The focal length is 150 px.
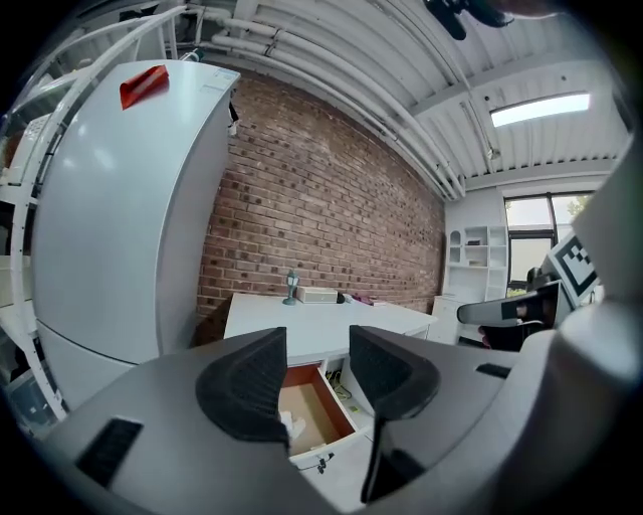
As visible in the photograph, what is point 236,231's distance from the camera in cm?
81.8

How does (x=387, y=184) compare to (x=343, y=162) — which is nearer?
(x=343, y=162)

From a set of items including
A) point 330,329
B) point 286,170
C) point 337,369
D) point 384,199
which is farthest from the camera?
point 384,199

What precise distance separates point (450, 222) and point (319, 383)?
11.299 ft

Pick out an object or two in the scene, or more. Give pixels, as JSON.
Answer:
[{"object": "drawer", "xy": [319, 403]}]

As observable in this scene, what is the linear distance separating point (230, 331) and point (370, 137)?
2016 millimetres

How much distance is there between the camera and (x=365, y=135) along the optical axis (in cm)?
134.7

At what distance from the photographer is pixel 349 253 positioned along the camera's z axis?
1.235m

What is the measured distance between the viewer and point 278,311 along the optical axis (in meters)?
0.678

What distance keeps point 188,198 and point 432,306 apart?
124.72 inches

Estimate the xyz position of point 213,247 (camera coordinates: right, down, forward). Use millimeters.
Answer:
(-605, -45, 755)

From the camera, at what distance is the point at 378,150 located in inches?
56.94

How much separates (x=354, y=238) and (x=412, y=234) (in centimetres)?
103.7

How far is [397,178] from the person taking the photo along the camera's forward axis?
1.612 metres

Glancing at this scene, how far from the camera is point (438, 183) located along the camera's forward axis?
201.7 centimetres

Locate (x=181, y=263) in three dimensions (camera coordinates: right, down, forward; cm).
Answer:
(-44.1, 2.2, 38.2)

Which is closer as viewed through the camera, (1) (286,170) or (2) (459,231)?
(1) (286,170)

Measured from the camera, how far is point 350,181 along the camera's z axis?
1236 mm
